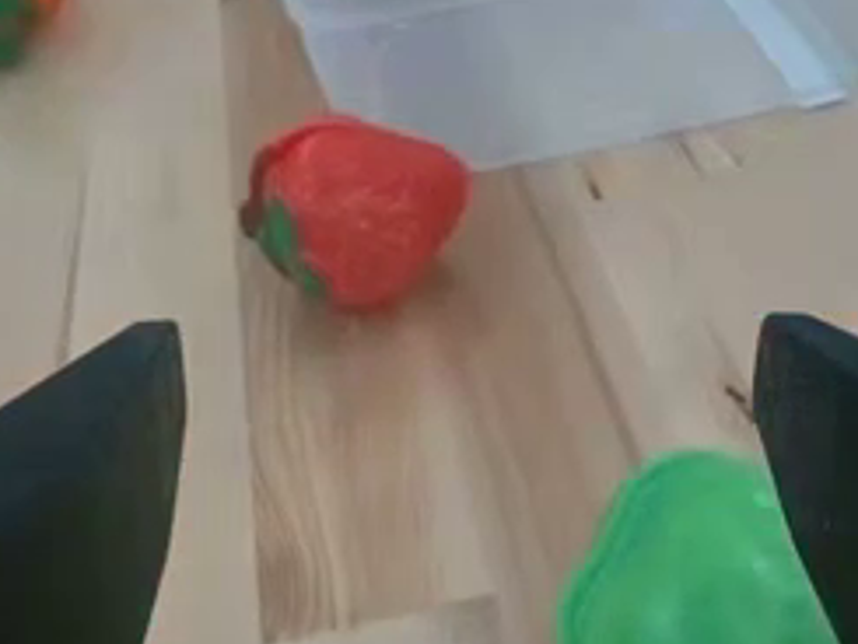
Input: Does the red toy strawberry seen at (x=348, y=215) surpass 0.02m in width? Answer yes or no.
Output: Yes.
